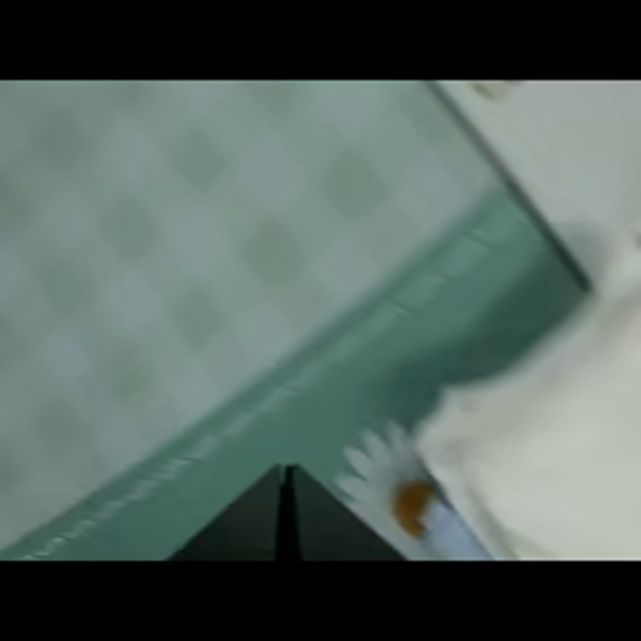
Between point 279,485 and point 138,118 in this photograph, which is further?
point 138,118

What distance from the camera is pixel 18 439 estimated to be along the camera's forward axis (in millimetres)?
583

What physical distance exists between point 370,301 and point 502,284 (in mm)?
96

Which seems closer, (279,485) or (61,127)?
(279,485)

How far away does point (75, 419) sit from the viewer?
568mm

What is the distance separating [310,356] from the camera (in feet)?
1.685

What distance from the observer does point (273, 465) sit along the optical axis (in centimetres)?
52.8

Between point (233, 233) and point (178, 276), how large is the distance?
0.057 m

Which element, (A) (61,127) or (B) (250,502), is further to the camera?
(A) (61,127)

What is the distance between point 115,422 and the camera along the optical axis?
560 mm

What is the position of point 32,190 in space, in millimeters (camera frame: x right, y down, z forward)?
(-201, -136, 539)

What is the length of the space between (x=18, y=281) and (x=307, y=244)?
25.2cm

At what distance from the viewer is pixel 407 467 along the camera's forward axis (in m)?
0.502

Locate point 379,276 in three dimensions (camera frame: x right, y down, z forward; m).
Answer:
(0.076, -0.061, 0.496)

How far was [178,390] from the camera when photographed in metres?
0.543

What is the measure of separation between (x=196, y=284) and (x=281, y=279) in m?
0.071

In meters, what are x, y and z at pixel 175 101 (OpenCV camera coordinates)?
(-0.080, -0.200, 0.515)

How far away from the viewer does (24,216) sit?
0.549m

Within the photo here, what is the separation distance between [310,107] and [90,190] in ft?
0.621

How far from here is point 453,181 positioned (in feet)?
1.569

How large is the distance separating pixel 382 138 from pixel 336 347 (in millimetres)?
159
